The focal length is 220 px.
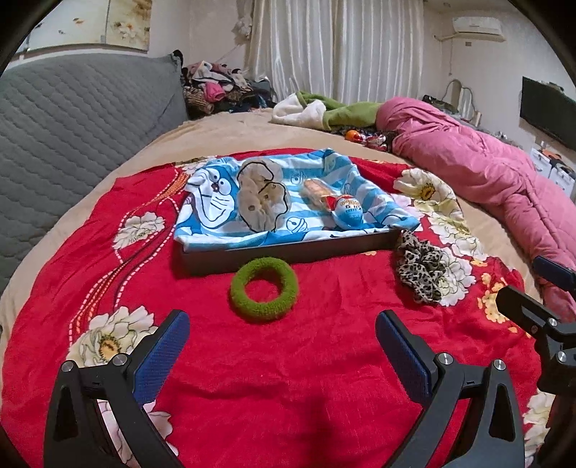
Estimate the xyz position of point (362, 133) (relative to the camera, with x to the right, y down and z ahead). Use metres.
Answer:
(0.328, -0.476, 0.813)

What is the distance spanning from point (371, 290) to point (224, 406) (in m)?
0.195

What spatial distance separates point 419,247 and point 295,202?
222mm

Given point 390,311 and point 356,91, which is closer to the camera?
point 390,311

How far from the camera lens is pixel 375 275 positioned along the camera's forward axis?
0.845 feet

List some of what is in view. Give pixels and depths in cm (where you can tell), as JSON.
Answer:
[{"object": "blue striped cartoon cloth", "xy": [215, 201], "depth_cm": 38.5}, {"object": "red flowered blanket", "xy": [288, 377], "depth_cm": 16.1}, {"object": "beige flower-shaped clip", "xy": [260, 196], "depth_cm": 31.7}, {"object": "green hair tie", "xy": [264, 289]}, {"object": "biscuit packet", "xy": [317, 192], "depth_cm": 36.7}, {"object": "dark tray", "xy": [288, 252], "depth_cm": 26.8}]

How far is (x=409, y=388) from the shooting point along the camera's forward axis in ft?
0.214

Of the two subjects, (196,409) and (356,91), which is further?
(356,91)

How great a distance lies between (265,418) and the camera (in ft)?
0.442

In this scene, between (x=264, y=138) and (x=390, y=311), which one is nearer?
(x=390, y=311)

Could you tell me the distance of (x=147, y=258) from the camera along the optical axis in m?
0.269

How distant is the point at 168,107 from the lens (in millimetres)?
1066

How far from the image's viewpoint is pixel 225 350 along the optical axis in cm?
18.2

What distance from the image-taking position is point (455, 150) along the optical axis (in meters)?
0.493

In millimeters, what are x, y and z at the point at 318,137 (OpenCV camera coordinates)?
(134, -437, 809)

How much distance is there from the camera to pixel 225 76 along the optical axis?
148.1 cm

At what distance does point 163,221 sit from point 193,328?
0.728 feet

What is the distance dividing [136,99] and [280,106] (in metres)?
0.764
